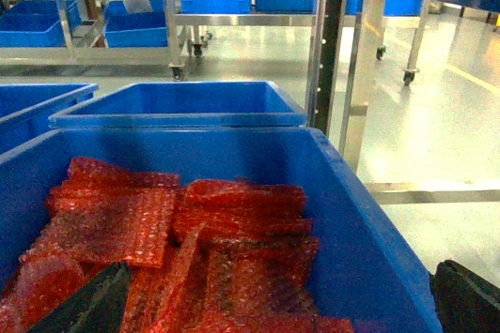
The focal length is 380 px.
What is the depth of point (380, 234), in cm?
23.3
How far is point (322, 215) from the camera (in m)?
0.38
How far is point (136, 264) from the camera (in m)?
0.33
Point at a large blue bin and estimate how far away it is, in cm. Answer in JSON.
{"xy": [167, 104], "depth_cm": 93.5}
